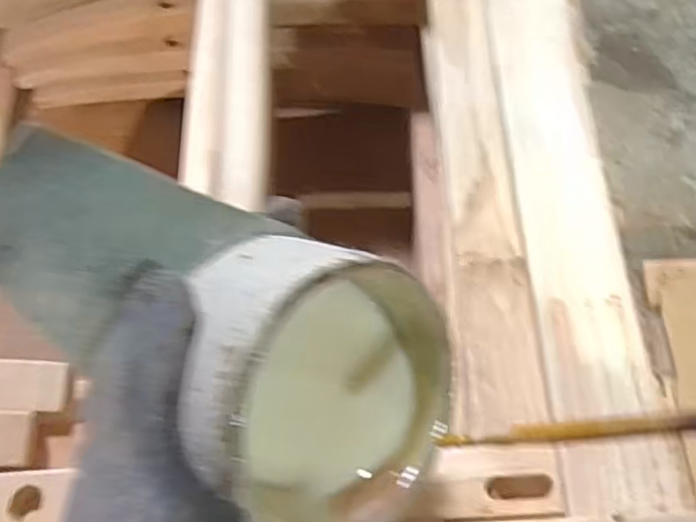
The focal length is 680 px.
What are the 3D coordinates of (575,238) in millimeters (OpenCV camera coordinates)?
(108, -11, 319)

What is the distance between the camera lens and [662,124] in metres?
1.522

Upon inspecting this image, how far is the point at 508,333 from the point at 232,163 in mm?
170

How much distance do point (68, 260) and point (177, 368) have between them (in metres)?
0.041

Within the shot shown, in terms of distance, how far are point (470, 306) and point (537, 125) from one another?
0.325ft

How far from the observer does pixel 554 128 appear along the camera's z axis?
34.0 centimetres

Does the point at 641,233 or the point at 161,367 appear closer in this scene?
the point at 161,367

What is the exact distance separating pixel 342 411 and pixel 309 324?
29 mm

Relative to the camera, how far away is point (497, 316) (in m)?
0.342

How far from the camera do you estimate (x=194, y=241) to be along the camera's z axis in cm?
20.8

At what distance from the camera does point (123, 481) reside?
18.6cm

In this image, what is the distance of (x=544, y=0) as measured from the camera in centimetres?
37.0

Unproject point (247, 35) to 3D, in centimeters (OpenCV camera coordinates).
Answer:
(-5.9, -13.2, 39.1)

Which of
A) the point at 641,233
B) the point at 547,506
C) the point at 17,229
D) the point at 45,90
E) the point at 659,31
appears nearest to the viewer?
the point at 17,229

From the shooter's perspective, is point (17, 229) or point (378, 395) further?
point (378, 395)

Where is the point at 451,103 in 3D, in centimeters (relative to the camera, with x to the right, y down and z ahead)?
(6.2, -9.4, 39.6)

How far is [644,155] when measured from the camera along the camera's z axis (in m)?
1.511

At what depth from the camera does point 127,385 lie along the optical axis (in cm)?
18.0

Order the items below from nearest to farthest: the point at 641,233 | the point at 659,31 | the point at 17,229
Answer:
the point at 17,229 → the point at 641,233 → the point at 659,31

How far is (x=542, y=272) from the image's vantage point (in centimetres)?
31.7

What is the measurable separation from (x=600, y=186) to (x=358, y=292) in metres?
0.162

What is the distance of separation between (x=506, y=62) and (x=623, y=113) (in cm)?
131.6

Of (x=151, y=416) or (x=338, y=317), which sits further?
(x=338, y=317)
